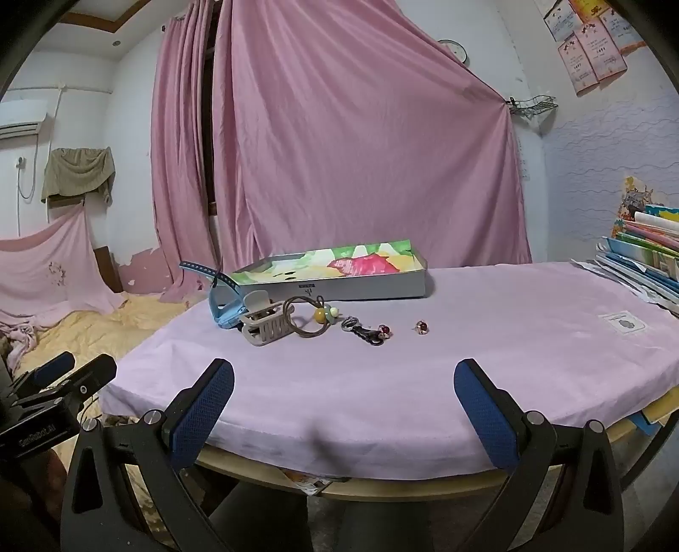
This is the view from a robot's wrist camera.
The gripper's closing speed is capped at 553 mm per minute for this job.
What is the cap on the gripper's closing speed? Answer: The closing speed is capped at 553 mm per minute.
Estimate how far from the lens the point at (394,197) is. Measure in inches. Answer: 44.5 inches.
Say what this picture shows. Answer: It shows a gripper's view of a cloth-covered table with a box and small accessories on it, in a room with pink curtains and a bed.
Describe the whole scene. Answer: A table with a light purple cover stands in a room, holding a shallow grey box or tray with a colourful inside, a blue watch-like item, a beige hair clip and a few small trinkets. Behind it hangs a large pink curtain, with a bed and an air conditioner to the left and a stack of books and papers to the right. Two dark gripper fingers with blue pads reach in from the bottom of the view.
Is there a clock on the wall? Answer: Yes, partly behind the curtain.
